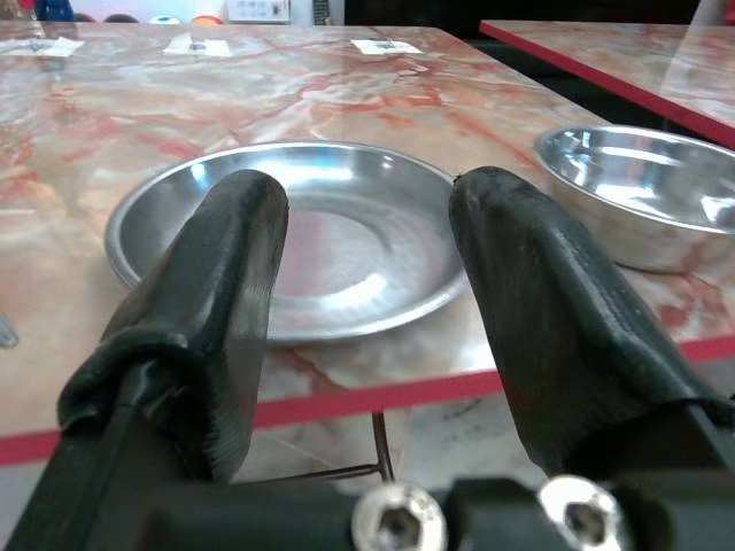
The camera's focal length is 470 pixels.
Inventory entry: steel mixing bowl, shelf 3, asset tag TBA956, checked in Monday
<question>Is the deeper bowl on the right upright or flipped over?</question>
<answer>It's upright, with its open side facing up.</answer>
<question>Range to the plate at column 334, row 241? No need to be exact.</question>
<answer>The camera is 10 in from the plate at column 334, row 241.</answer>
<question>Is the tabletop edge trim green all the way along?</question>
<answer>No, the tabletop edge trim is pinkish red.</answer>
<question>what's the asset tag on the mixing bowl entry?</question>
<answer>TBA956</answer>
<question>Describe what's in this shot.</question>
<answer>Two black gripper fingers reach toward a shallow round metal dish on a marble-patterned table, with a deeper metal bowl to the right and another table behind.</answer>
